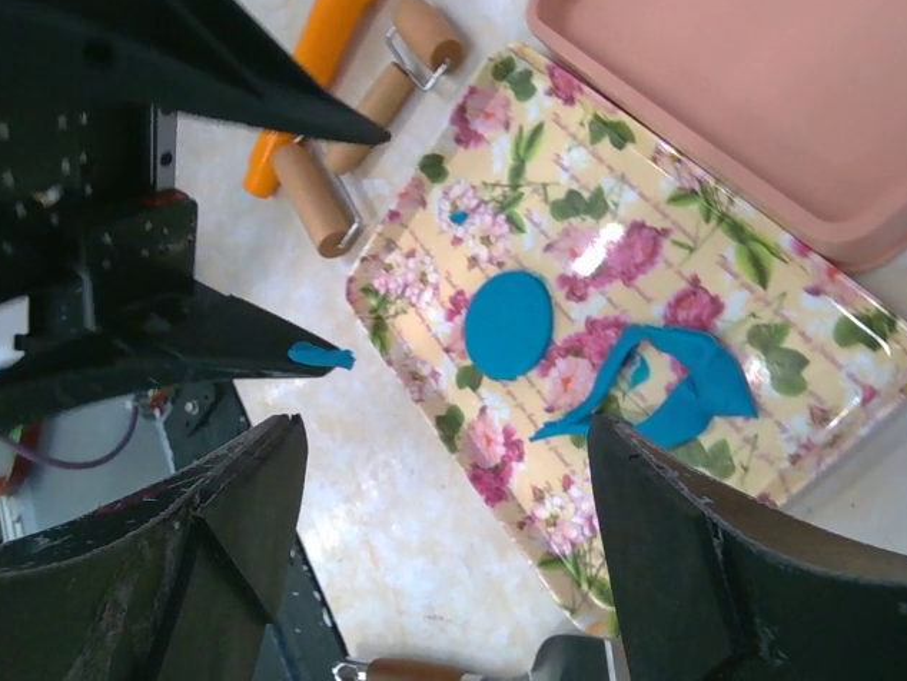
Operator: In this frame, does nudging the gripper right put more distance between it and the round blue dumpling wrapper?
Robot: no
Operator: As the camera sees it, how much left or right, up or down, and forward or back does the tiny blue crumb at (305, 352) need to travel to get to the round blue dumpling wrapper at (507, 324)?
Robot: right by 3.6 in / up by 0.6 in / forward by 4.9 in
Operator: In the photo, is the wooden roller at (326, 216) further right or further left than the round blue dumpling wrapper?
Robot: left
